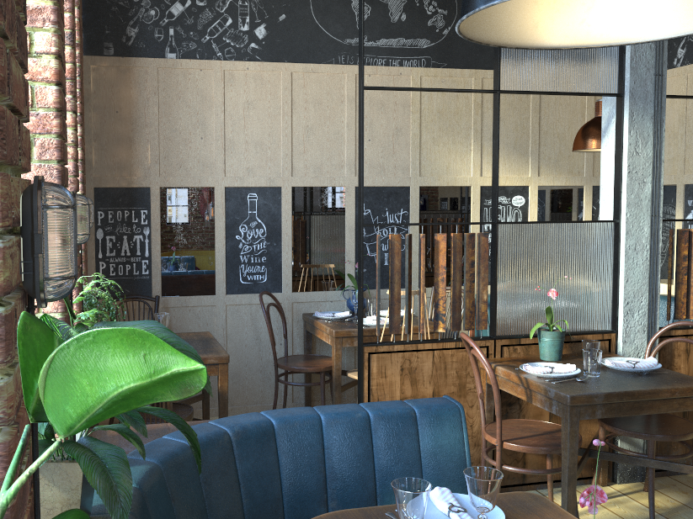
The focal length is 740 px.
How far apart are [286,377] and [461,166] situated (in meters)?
2.07

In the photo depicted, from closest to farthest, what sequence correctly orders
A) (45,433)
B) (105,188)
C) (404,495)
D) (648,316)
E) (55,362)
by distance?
(55,362) → (45,433) → (404,495) → (648,316) → (105,188)

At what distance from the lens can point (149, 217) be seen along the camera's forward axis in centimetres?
502

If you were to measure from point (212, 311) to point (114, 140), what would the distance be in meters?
1.37

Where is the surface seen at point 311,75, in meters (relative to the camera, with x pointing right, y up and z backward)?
(-0.26, 1.32, -5.31)

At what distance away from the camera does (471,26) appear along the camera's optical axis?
1.51 metres

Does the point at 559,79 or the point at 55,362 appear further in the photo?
the point at 559,79

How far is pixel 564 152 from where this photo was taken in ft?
19.7

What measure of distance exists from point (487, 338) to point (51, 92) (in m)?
2.70

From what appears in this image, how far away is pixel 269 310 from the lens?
4.98m

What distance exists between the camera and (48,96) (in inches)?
70.5

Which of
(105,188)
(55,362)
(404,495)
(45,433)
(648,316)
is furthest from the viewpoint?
(105,188)

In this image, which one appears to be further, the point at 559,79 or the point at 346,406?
the point at 559,79

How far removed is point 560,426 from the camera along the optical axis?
369 centimetres

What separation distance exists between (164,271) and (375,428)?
2912 mm

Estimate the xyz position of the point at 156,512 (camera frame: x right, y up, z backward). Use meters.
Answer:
(-0.50, -0.66, -1.91)

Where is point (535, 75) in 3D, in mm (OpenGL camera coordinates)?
(963, 948, -3922)

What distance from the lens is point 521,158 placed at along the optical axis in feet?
19.4

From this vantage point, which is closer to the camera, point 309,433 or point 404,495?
point 404,495

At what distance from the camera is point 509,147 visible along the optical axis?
231 inches

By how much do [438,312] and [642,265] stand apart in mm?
1170

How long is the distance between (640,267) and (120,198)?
10.6ft

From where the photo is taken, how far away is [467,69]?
5692 mm
